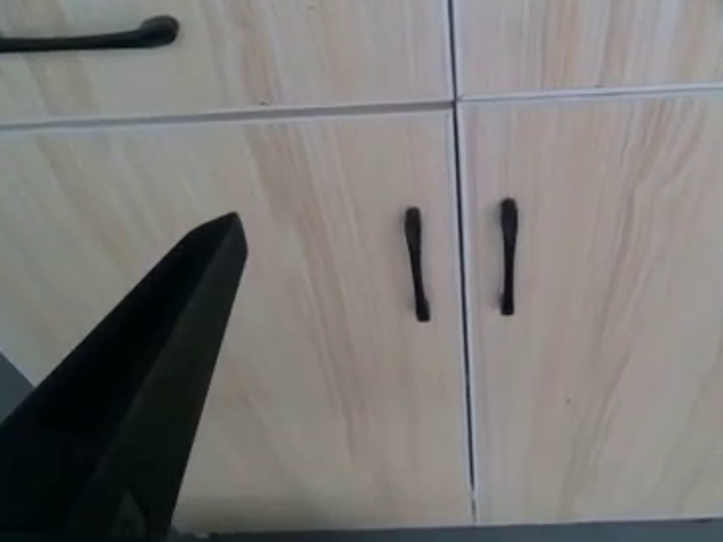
I'd like to know the distance between the surface at [279, 256] and the surface at [486, 325]. Use m.
Around 0.208 m.
How far from the surface at [102, 236] is the surface at [714, 339] in m?
Around 0.583 m.
How far is the surface at [486, 325] from where the picture was taken in m?
Around 0.616 m.
what's the real distance the surface at [28, 168] to the surface at [656, 519]
Use m.
Around 0.963 m.
How far away does the surface at [102, 236] sit from the point where this was shot in m?
Around 0.550 m.
Depth of the surface at [656, 519] from the viewer in m?
Around 0.968 m.
